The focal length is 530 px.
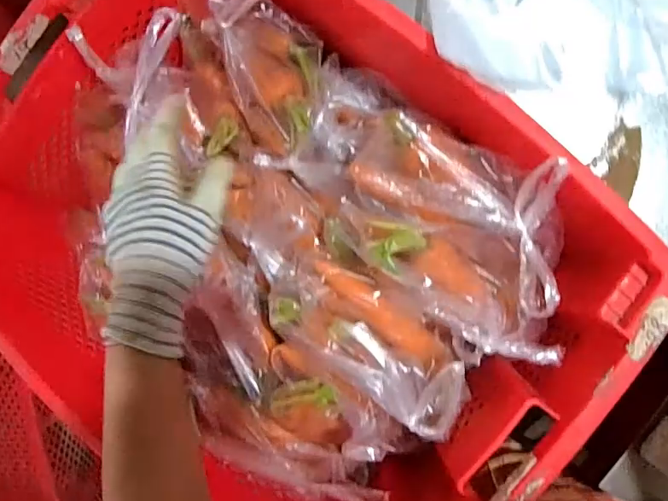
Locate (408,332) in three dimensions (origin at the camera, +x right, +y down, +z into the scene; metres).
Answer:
(0.065, 0.072, 0.451)

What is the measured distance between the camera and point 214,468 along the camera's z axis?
1.565 feet

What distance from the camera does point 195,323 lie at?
0.498m

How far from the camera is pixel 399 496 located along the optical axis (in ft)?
1.633

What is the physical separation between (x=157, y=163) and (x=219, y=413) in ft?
0.858

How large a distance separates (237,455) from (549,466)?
0.291m

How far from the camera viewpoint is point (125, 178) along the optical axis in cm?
34.7

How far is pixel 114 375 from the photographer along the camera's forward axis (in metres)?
0.306

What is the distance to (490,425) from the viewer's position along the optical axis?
41.7 cm

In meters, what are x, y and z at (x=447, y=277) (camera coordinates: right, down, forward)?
(0.093, 0.022, 0.424)

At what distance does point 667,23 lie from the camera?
0.364 m

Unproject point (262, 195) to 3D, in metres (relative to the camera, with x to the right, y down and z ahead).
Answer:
(-0.068, -0.052, 0.490)

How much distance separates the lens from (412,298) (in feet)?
1.500

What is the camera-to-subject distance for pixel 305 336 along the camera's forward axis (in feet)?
1.385
